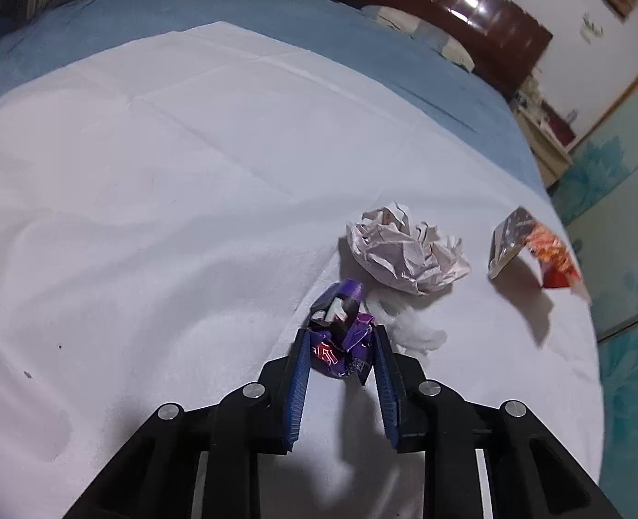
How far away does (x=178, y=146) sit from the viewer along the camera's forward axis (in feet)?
0.540

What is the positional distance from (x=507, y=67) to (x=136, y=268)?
1.929 metres

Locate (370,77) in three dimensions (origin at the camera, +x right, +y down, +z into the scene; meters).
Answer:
(0.084, -0.322, 0.421)

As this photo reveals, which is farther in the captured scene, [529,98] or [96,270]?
[529,98]

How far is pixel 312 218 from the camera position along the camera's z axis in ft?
0.529

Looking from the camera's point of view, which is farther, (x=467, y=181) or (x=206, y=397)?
(x=467, y=181)

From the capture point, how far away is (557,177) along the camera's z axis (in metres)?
1.233

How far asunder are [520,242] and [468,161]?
0.685 feet

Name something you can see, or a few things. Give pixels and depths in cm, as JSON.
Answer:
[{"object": "white sheet", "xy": [154, 203], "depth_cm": 13.2}, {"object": "crumpled purple wrapper", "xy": [339, 343], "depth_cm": 11.3}]

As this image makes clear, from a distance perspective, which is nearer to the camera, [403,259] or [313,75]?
[403,259]

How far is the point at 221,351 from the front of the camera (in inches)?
4.00

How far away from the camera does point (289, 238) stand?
0.478 ft

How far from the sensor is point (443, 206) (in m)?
0.227

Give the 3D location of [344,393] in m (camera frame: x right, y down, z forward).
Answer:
(0.010, 0.057, 0.110)

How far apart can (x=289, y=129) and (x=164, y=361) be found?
0.647ft

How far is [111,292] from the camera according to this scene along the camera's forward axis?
0.097m

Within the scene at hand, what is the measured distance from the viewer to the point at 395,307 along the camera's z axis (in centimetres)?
14.3

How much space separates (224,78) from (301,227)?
221 mm
